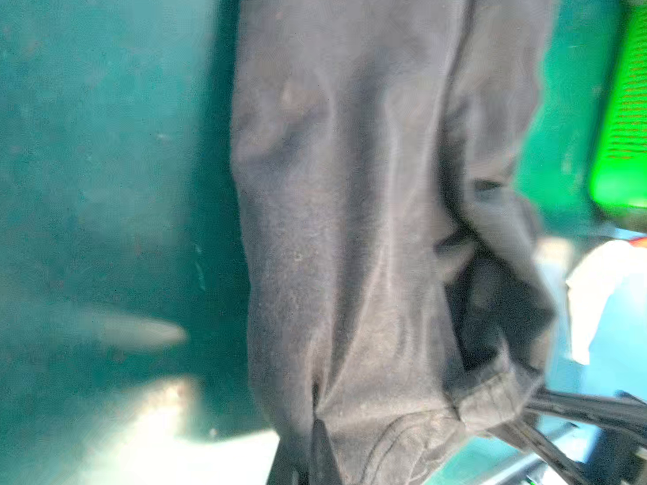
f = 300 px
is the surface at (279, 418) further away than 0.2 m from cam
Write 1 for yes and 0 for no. 0
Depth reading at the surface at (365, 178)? ~0.120 m
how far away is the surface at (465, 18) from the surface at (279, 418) ~0.206 m
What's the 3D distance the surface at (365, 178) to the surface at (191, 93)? ~0.069 m
